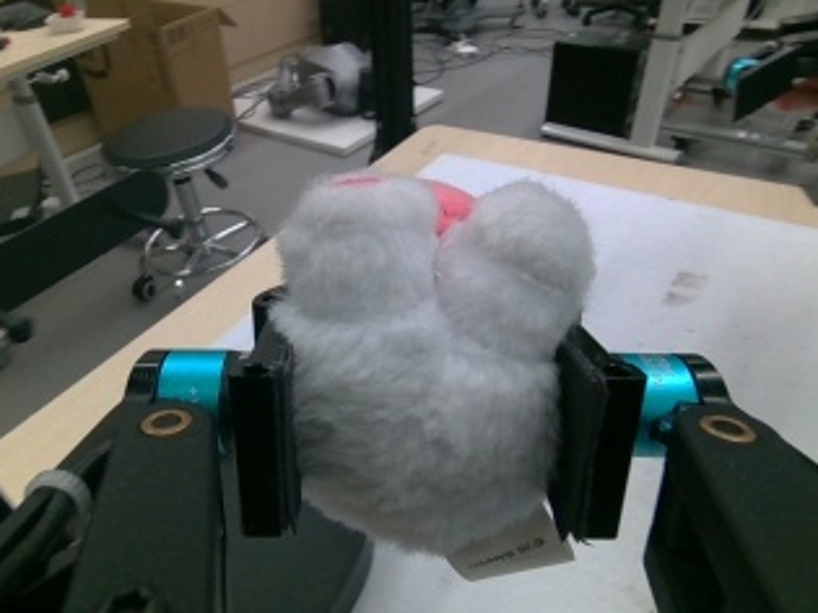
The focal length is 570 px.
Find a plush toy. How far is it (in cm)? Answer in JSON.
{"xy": [437, 276], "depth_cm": 8.7}
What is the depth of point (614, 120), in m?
2.036
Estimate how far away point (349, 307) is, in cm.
8.4
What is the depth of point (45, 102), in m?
2.254
